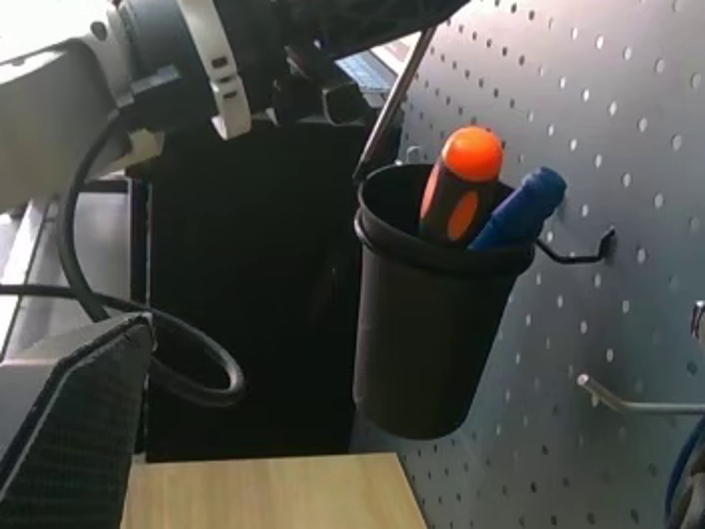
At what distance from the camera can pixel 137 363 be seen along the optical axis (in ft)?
0.327

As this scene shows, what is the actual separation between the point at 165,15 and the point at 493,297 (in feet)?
0.567

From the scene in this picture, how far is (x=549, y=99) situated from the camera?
0.406m

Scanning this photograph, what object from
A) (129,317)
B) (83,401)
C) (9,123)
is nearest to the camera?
(83,401)

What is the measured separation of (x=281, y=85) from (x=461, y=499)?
30.7 cm

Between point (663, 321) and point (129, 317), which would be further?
point (663, 321)

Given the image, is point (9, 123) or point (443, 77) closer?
point (9, 123)

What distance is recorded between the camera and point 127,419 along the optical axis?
0.312ft

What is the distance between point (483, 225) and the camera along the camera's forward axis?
1.059 ft

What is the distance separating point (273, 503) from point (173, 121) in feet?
1.145

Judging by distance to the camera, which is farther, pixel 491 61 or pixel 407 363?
pixel 491 61

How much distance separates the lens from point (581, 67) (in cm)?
37.5

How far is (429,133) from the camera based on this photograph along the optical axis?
1.934 ft

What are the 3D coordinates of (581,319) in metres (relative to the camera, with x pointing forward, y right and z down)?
(0.365, 0.106, 0.026)

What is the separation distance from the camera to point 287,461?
2.002 ft

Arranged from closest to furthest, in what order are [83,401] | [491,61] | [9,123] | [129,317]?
1. [83,401]
2. [129,317]
3. [9,123]
4. [491,61]

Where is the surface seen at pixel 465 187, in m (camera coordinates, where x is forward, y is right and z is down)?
(0.299, 0.043, -0.029)

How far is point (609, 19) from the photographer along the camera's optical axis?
0.352 m

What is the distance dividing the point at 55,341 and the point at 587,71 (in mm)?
328

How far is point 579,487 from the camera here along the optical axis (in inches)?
14.28

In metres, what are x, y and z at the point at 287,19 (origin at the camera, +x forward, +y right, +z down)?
(0.288, -0.024, -0.089)

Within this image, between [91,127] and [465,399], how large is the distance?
21.2 centimetres

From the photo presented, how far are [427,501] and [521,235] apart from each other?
0.295m
